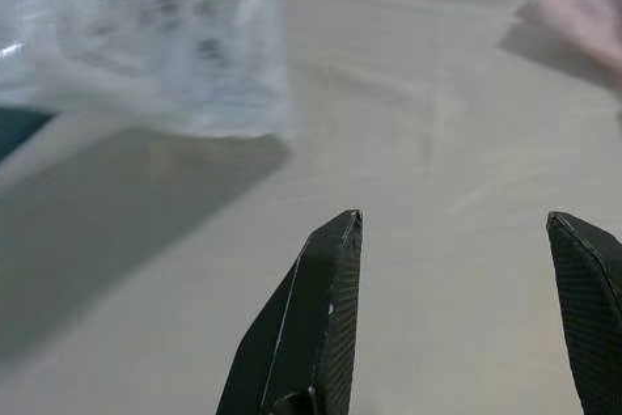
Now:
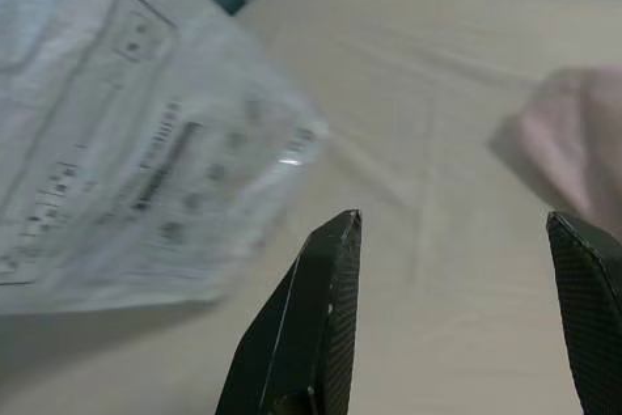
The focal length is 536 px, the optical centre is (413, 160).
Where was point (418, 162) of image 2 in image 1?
[423, 66]
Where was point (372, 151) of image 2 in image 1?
[370, 65]
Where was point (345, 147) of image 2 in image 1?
[339, 65]
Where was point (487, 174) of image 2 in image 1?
[504, 65]
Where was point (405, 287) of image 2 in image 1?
[425, 158]
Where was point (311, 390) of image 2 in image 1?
on the gripper
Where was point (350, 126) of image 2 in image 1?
[343, 52]
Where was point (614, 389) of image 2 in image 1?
on the gripper
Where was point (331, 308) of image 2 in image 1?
on the gripper
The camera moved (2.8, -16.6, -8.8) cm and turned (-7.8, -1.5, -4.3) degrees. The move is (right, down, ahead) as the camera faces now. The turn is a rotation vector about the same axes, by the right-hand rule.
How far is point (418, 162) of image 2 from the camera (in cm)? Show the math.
In image 1: (423, 66)
Lens distortion: small
Corrected for the turn = (423, 66) rotated by (7.8, 1.5, 4.3) degrees = (448, -10)
Parallax in y = -10 - 162 = -172 px
Pixels from centre = -10 - 160 = -170 px
Depth = (focal length * move down - pixels from centre * move ahead) / parallax = (536 * (-16.6) - (-170) * (-8.8)) / (-172) = (-8897.6 - 1496) / (-172) = -10393.6 / (-172) = 60.4 cm
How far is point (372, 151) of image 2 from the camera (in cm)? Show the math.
In image 1: (370, 65)
Lens distortion: small
Corrected for the turn = (370, 65) rotated by (7.8, 1.5, 4.3) degrees = (393, -15)
Parallax in y = -15 - 151 = -166 px
Pixels from centre = -15 - 160 = -175 px
Depth = (focal length * move down - pixels from centre * move ahead) / parallax = (536 * (-16.6) - (-175) * (-8.8)) / (-166) = (-8897.6 - 1540) / (-166) = -10437.6 / (-166) = 62.9 cm
